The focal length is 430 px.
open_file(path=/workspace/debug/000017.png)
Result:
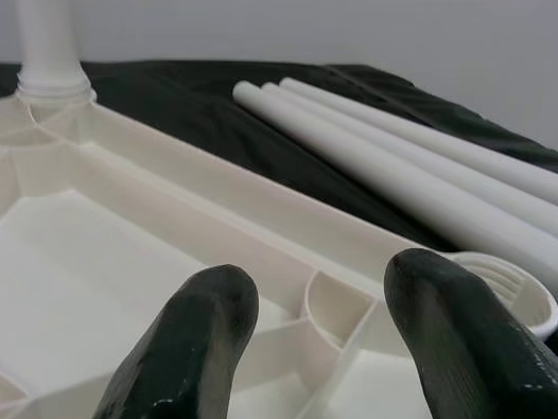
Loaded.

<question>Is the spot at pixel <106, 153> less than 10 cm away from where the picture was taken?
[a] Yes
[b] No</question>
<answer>b</answer>
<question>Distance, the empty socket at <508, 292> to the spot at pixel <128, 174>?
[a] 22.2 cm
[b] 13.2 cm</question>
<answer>a</answer>
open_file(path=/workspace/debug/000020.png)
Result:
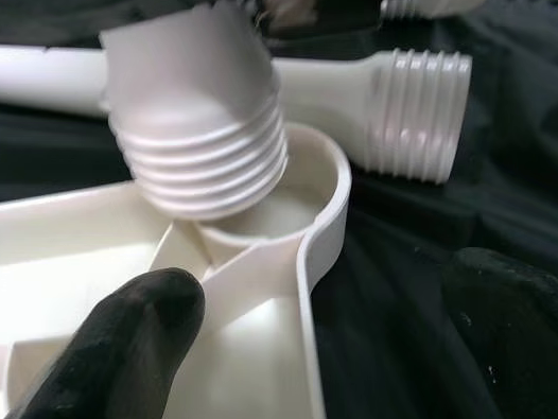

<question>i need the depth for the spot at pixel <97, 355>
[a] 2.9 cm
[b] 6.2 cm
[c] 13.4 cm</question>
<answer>b</answer>
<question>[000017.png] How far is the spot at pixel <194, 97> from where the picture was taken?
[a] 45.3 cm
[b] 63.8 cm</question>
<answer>a</answer>
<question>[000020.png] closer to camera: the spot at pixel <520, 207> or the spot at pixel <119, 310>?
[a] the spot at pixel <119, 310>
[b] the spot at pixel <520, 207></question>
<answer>a</answer>
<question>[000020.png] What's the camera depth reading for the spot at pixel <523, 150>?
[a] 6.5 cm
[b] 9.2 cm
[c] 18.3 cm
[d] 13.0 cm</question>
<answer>c</answer>
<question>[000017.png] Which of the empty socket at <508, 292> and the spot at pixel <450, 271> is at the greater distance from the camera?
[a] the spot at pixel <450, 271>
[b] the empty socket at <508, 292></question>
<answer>b</answer>
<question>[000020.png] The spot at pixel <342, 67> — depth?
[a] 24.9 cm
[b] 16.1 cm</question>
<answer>b</answer>
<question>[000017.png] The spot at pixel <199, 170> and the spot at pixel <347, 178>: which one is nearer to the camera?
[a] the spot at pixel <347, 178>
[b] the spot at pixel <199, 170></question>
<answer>b</answer>
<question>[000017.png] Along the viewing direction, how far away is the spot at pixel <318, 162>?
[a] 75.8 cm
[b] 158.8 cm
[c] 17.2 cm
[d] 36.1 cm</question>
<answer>d</answer>
